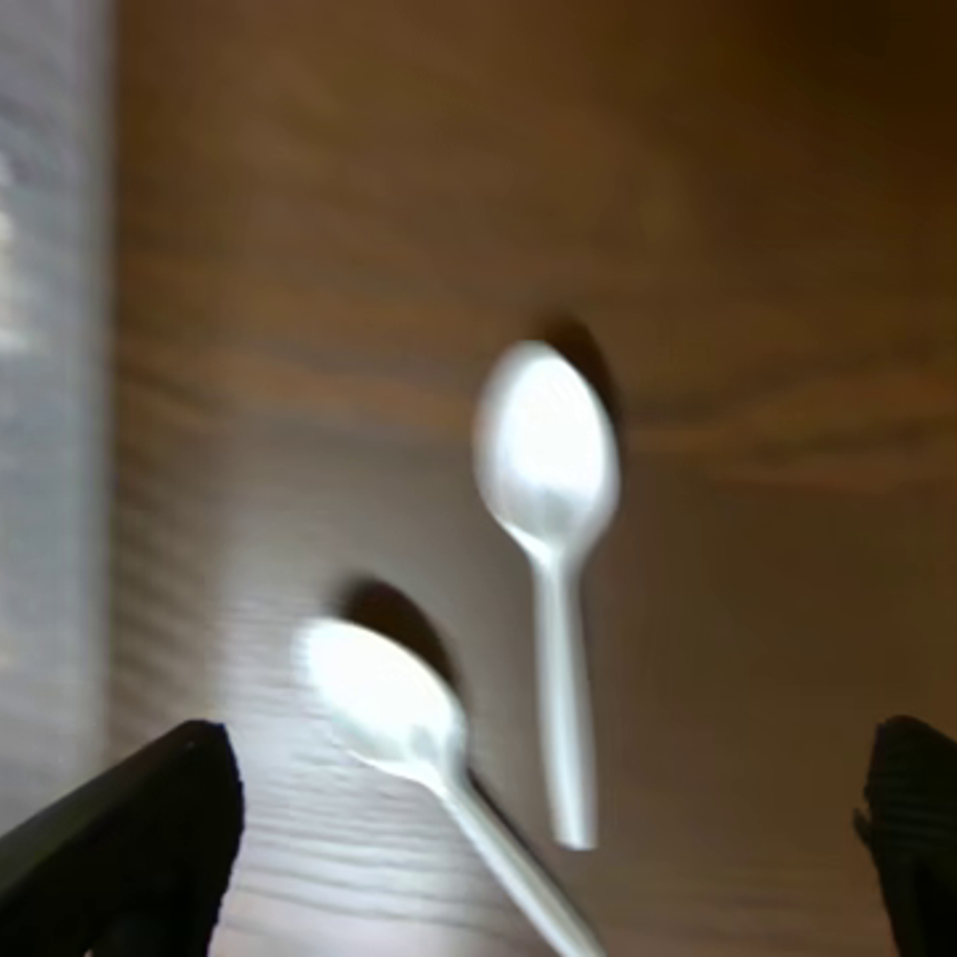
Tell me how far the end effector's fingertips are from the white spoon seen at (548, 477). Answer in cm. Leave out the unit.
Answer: 17.1
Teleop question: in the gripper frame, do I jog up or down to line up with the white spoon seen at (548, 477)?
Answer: down
